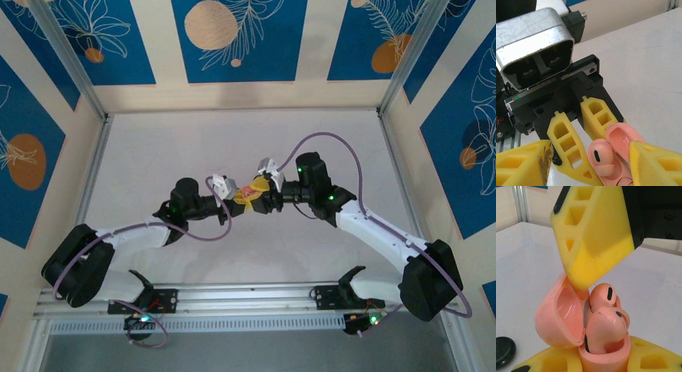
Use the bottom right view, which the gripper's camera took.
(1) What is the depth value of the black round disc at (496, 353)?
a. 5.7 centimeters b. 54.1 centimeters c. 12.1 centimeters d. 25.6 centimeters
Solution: d
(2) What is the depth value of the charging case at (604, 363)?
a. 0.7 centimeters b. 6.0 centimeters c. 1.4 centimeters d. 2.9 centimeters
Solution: b
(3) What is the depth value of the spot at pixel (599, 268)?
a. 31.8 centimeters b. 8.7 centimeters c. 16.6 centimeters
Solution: b
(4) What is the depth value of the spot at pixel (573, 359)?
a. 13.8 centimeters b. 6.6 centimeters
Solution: b
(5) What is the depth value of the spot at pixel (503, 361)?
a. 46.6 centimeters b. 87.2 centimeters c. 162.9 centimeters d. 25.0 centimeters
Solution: d
